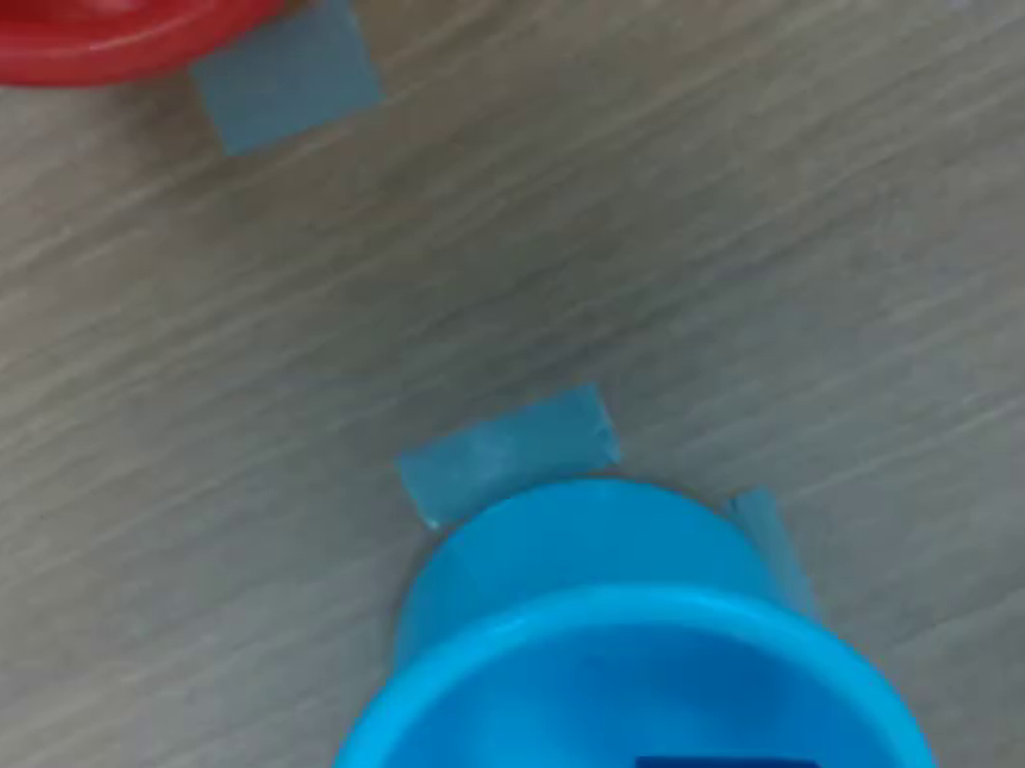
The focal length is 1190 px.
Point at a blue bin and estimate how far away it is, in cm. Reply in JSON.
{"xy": [531, 599], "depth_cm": 17.6}
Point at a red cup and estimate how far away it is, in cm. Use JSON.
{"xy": [63, 43], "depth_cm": 14.8}
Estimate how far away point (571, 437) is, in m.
0.242
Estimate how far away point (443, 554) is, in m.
0.239
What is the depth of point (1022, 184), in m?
0.226
